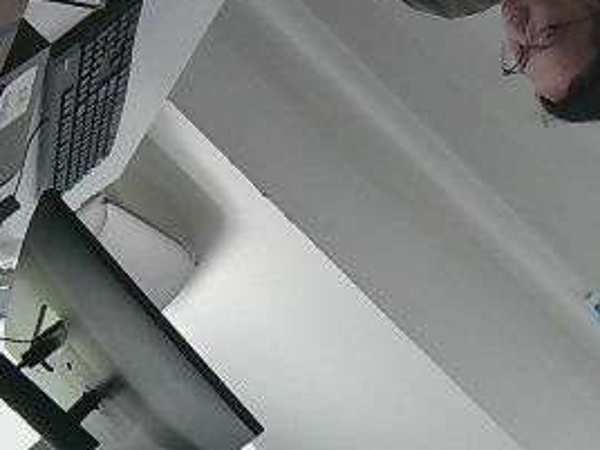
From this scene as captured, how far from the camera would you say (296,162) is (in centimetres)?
249.0

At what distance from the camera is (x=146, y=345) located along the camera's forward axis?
1031 millimetres

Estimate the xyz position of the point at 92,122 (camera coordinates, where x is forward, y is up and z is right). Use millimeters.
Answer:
(1388, 134, -273)

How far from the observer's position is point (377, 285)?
2.408 m

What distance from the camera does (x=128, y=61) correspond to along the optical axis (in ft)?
4.391

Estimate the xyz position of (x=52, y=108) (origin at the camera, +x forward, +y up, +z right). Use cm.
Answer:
(123.8, 13.6, -29.1)

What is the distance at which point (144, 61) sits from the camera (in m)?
1.454

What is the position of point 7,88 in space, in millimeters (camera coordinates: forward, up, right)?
(939, 121, -260)

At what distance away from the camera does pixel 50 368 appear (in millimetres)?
1263

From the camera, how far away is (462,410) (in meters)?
2.395

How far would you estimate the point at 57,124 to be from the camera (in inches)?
50.70

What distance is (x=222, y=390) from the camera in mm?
992
